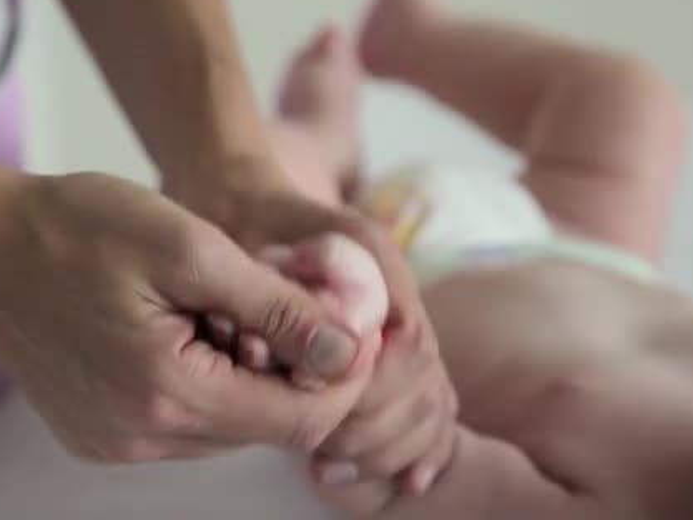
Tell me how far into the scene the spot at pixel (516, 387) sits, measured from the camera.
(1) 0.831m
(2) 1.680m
1

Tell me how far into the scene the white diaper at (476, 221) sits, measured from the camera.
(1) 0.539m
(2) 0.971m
2

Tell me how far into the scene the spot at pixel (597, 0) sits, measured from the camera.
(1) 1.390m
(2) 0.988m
1

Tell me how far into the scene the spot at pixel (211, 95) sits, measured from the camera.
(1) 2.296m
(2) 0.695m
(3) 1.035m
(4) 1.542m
2

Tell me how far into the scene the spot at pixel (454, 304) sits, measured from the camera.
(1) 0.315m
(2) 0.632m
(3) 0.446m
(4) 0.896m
4

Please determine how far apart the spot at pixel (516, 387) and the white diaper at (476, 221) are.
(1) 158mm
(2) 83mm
1

